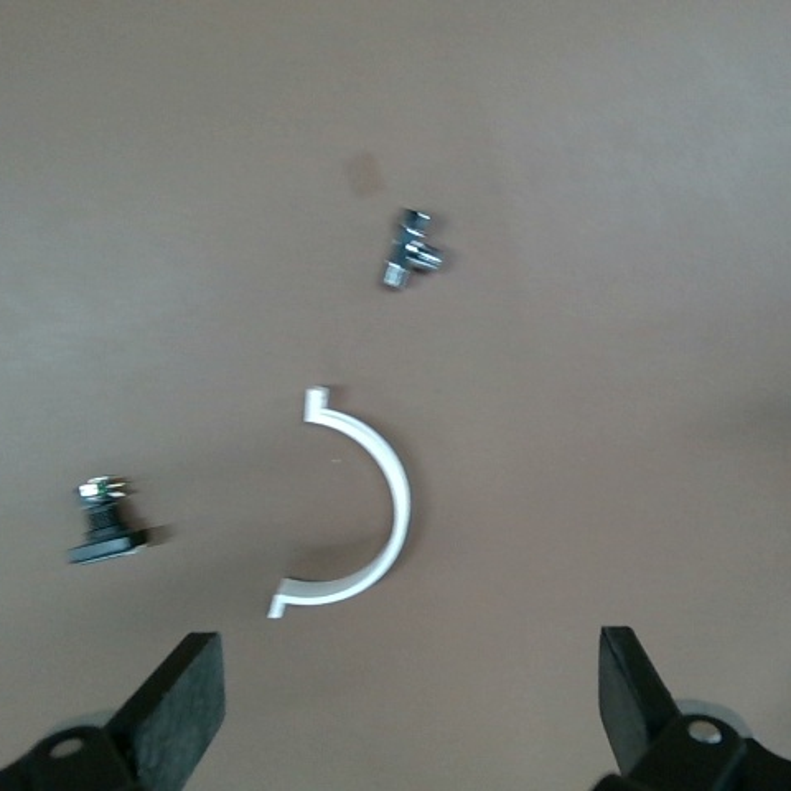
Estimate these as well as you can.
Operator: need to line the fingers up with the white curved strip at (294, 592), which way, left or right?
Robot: left
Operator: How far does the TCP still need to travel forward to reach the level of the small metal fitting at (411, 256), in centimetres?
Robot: 31.8 centimetres
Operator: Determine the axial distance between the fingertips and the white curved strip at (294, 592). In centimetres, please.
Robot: 34.2 centimetres
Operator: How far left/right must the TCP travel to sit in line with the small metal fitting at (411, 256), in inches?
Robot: left 0.9 inches
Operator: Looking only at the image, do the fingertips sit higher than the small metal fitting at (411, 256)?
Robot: no
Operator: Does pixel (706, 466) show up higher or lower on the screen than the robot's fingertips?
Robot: higher
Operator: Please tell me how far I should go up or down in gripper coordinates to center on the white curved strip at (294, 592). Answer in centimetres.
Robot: down 12.2 centimetres
